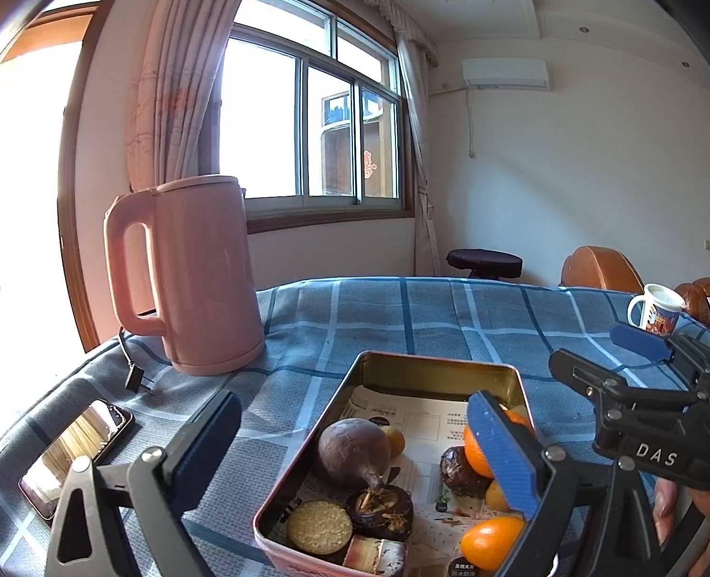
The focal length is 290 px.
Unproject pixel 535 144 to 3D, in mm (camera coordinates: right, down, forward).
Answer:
(1511, -1251, 1869)

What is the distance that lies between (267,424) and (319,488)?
0.278 feet

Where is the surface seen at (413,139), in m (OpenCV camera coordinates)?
(0.483, -1.256, 2.158)

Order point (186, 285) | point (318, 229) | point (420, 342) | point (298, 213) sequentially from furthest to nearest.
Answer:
point (318, 229), point (298, 213), point (420, 342), point (186, 285)

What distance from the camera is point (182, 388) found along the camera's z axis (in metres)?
0.264

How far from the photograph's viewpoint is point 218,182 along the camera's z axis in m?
0.278

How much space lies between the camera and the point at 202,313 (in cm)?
29.4

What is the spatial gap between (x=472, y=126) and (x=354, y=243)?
1630 millimetres

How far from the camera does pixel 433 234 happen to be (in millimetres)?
2420

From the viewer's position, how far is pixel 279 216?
1.271 m

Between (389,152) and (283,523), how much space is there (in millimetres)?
2431

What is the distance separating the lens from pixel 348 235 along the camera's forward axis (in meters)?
1.706

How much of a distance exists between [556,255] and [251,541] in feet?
8.663

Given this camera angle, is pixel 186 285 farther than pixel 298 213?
No

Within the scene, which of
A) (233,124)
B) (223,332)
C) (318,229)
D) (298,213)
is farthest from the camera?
(318,229)

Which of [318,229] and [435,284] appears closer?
[435,284]

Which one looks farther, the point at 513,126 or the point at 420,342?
the point at 513,126

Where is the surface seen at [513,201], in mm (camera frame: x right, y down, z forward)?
(1352, -773, 2139)

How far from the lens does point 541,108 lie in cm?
172.2

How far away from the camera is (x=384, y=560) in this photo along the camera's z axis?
0.087 meters

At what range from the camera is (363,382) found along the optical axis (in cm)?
27.3

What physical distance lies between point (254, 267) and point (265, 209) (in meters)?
0.286

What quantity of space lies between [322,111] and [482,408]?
71.12 inches
